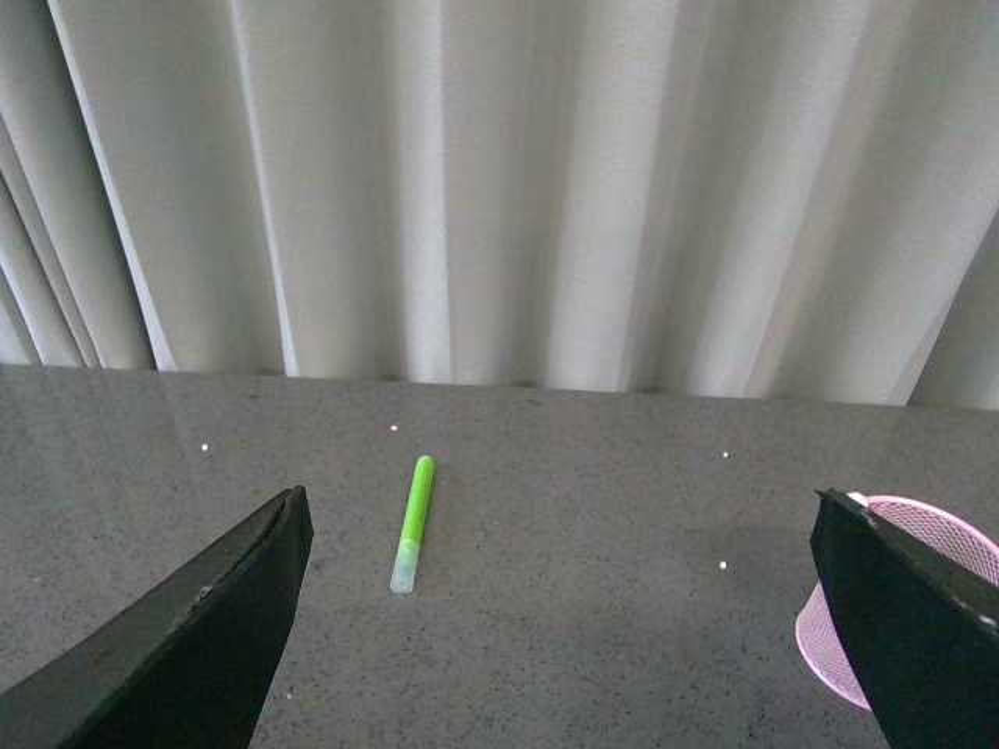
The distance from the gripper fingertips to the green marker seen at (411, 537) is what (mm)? 375
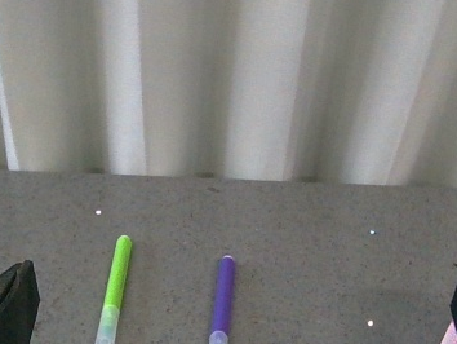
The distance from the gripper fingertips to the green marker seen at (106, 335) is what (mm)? 360
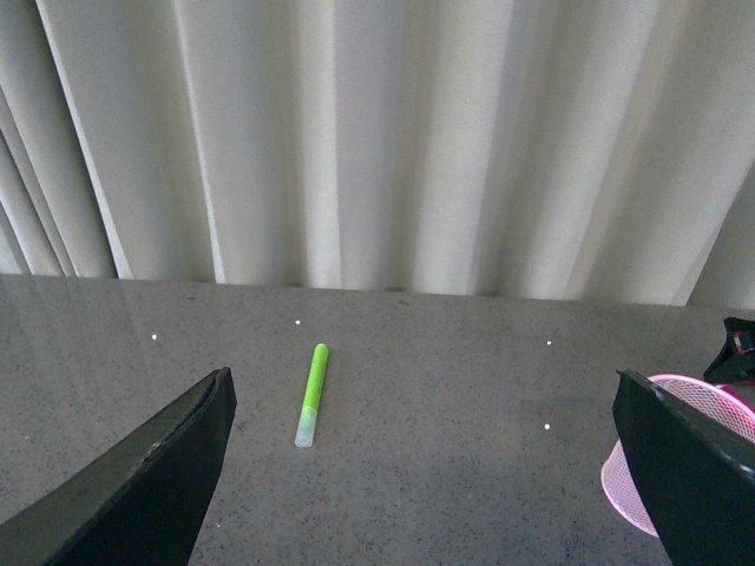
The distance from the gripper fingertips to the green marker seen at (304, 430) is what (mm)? 358
